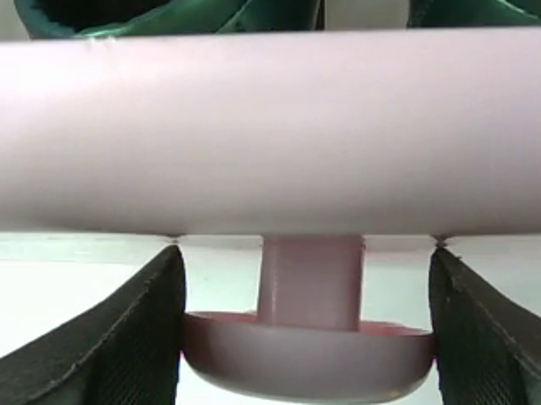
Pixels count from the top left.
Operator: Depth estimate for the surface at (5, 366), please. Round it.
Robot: Approx. 9 centimeters.
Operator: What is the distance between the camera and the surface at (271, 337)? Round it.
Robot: Approx. 12 centimeters.
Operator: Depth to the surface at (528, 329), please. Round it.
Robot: Approx. 10 centimeters.
